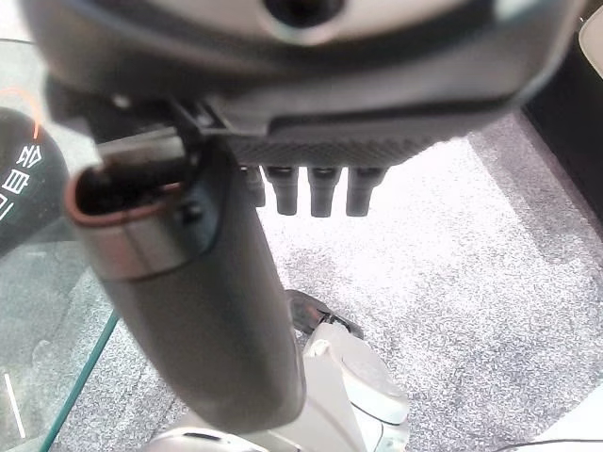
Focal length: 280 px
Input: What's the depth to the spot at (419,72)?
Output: 0.045 m.
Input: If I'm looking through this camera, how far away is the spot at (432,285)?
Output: 0.597 m.
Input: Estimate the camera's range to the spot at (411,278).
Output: 0.599 m.
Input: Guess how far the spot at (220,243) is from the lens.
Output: 0.055 m.
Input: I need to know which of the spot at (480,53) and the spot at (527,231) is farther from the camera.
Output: The spot at (527,231).
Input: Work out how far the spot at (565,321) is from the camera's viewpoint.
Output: 0.582 m.
